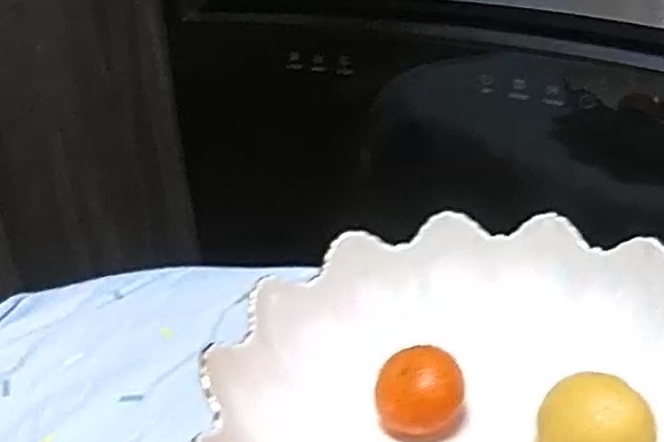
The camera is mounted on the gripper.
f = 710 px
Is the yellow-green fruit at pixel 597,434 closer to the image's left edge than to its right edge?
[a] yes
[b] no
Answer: b
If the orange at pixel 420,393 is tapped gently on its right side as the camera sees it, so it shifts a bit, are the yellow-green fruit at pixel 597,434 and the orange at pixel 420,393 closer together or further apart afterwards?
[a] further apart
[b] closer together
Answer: a
